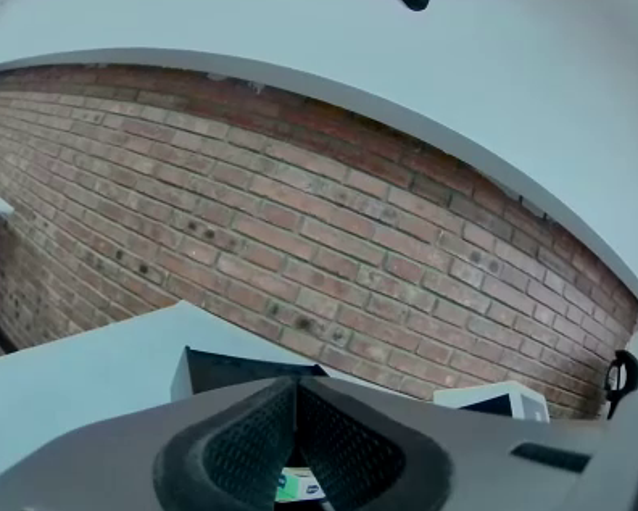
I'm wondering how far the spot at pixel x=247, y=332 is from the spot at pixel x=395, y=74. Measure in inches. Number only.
29.8
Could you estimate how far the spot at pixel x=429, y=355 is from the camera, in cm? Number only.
63.4
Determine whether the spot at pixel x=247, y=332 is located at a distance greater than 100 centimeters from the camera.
No.
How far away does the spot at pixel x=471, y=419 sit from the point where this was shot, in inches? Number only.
2.5
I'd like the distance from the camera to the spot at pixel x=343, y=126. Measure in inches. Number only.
25.2
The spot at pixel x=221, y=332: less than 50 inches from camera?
Yes.
